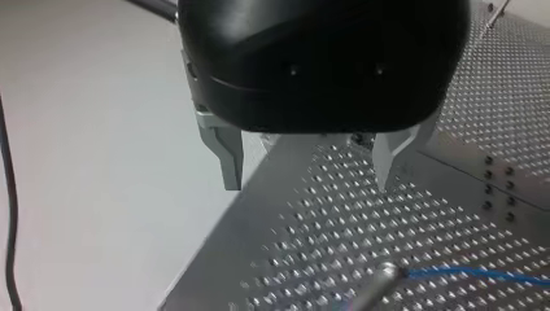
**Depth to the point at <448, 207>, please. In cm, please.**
45 cm

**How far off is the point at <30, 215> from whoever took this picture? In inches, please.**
13 in

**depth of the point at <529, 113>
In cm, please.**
65 cm

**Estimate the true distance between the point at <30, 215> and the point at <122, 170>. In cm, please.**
8 cm

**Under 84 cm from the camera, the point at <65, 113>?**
yes

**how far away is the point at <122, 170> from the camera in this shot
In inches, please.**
15 in

